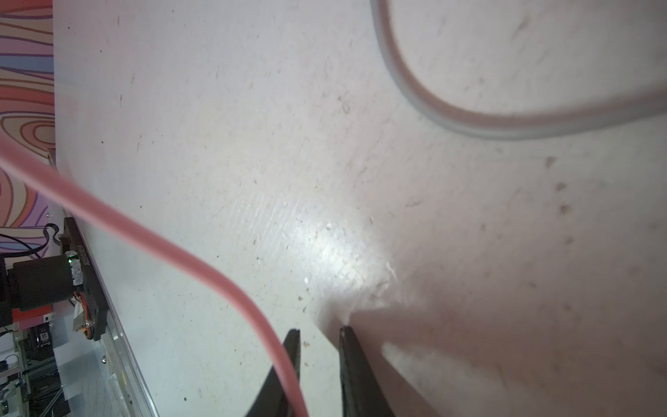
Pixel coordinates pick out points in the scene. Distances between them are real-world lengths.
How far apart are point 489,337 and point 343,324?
5.1 cm

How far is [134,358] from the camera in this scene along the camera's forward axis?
0.26m

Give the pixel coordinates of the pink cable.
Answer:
(162, 243)

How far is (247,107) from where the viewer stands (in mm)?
120

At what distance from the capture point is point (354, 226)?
9.1 cm

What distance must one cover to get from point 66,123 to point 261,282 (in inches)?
18.93

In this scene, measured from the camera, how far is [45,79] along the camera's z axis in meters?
0.44

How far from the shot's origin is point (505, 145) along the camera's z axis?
62 mm

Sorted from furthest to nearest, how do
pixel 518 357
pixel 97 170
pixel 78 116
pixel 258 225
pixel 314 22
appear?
pixel 78 116, pixel 97 170, pixel 258 225, pixel 314 22, pixel 518 357

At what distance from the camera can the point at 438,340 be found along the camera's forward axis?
0.08 m

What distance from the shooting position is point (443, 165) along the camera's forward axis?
0.234ft

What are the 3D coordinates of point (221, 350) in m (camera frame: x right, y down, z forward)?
(-0.066, 0.089, 0.155)

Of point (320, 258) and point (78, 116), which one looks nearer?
point (320, 258)

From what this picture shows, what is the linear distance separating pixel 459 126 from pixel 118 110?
0.30 metres

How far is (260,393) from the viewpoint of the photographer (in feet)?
0.20

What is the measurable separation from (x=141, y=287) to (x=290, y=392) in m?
0.24

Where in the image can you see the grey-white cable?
(487, 124)

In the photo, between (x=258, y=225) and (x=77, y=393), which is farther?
(x=77, y=393)

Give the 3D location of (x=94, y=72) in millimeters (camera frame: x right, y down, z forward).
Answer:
(-258, -146, 267)
